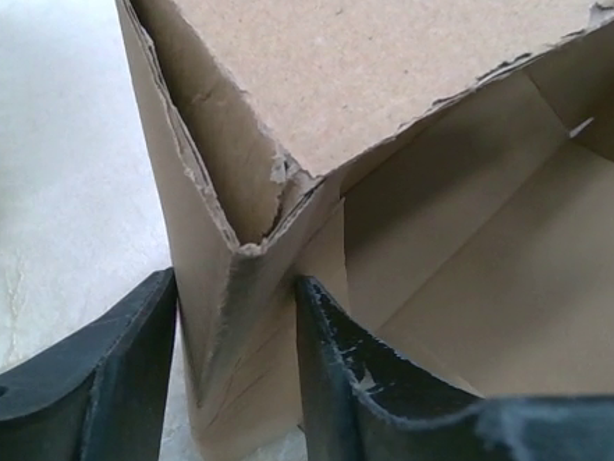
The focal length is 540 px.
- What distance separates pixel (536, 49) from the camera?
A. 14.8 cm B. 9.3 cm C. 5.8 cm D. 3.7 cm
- B. 9.3 cm
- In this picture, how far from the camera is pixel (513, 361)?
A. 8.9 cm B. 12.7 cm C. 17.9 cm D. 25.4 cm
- D. 25.4 cm
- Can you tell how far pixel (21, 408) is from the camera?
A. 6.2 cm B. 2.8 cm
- A. 6.2 cm
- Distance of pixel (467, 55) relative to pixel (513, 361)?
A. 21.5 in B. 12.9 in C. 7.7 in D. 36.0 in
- C. 7.7 in
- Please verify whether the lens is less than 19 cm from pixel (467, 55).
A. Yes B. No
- A. Yes
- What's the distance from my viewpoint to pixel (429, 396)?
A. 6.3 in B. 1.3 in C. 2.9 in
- C. 2.9 in
